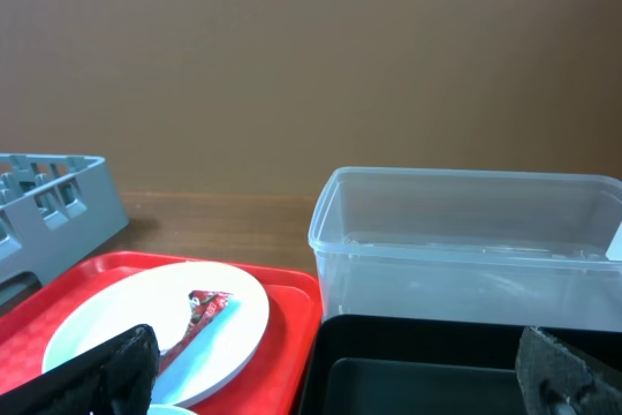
Seen from the wrist camera, the black tray at pixel [401, 367] sits off the gripper axis vertically, at 17.8 cm down.
Looking through the camera, the black tray at pixel [401, 367] is about 30.9 cm away.
To reach the black tray at pixel [401, 367], the hand has to go right.
